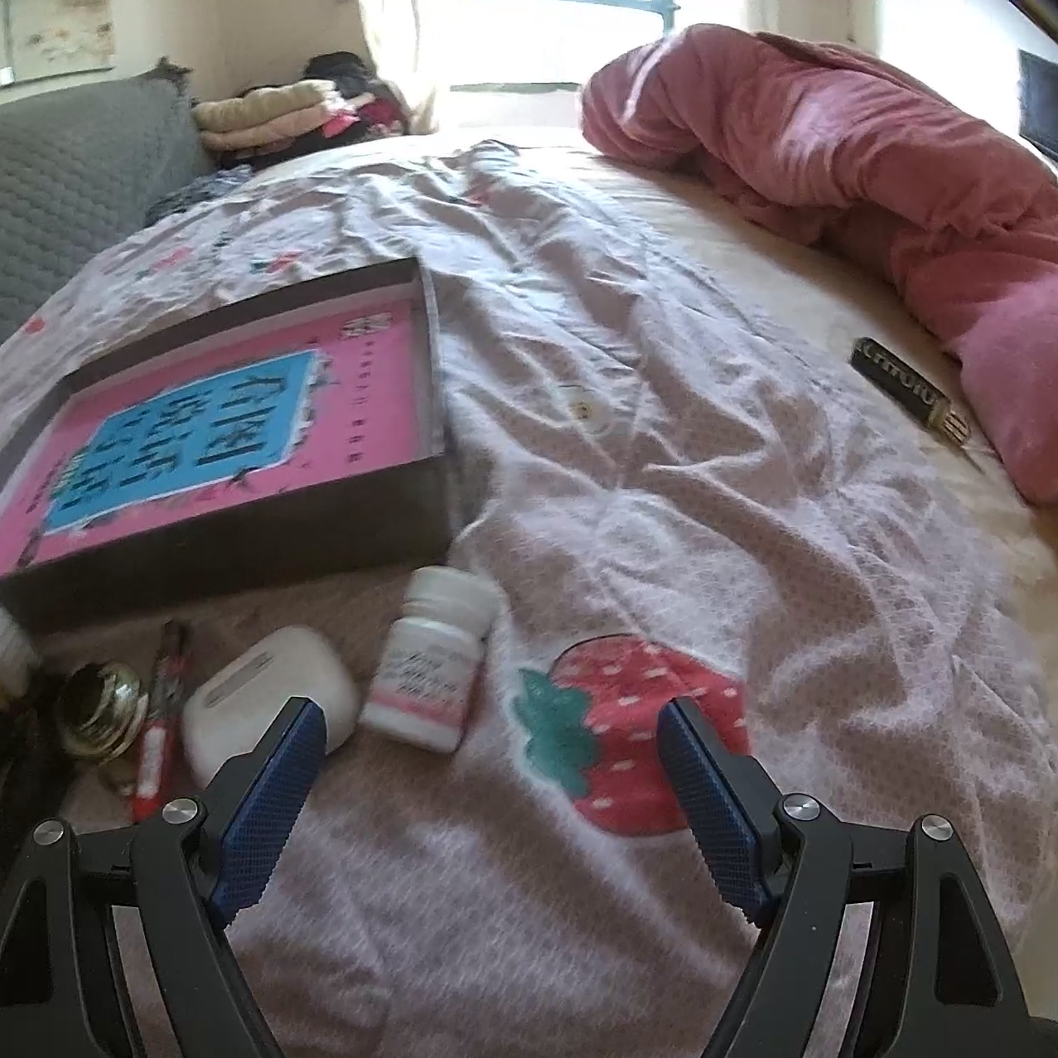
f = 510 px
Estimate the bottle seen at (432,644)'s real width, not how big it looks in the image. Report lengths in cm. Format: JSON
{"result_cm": 2.5}
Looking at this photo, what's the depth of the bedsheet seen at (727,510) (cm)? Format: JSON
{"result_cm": 16.9}
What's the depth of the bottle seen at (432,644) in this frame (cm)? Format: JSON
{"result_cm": 13.0}
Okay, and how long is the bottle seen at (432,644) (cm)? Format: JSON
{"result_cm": 4.8}
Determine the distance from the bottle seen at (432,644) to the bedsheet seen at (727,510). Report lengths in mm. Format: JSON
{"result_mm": 114}
